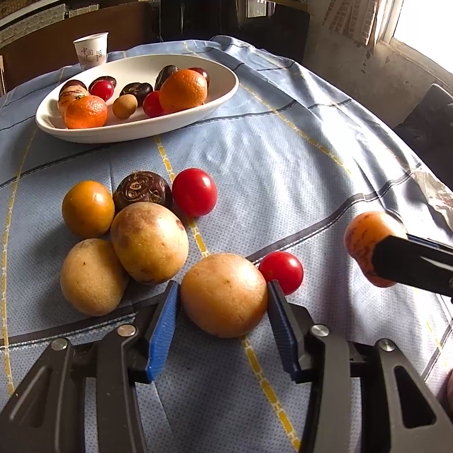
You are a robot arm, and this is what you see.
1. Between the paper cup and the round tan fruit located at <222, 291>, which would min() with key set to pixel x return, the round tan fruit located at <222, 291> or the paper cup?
the paper cup
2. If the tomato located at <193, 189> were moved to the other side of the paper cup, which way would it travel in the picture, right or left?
left
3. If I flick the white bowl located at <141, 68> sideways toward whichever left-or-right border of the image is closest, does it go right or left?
left
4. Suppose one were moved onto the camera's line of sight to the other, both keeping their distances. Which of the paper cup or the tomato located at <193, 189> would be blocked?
the paper cup
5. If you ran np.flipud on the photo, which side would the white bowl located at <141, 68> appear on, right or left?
left
